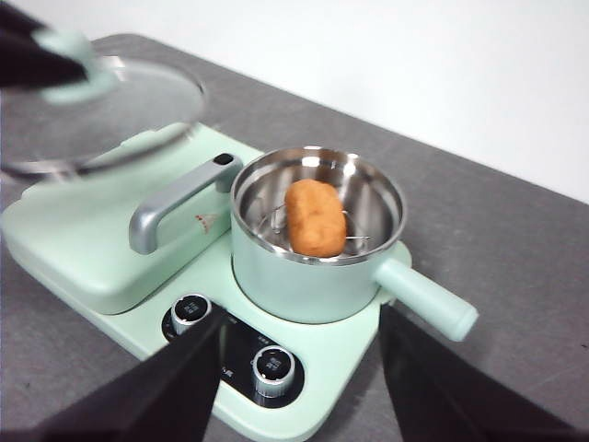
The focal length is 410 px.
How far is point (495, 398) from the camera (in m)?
0.075
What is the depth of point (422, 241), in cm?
54.8
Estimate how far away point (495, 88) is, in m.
0.639
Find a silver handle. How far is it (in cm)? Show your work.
Pixel: (175, 204)
Edge pixels: (129, 243), (224, 153)
Size in pixels = sqrt((224 - 129)**2 + (243 - 153)**2) = 131 px
True size ~ 12.8 cm
Depth = focal length * true size / size in pixels = 410 * 12.8 / 131 = 40.1 cm
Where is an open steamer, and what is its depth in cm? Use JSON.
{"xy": [304, 276], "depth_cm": 33.3}
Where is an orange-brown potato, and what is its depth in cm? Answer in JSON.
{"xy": [315, 217], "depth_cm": 35.7}
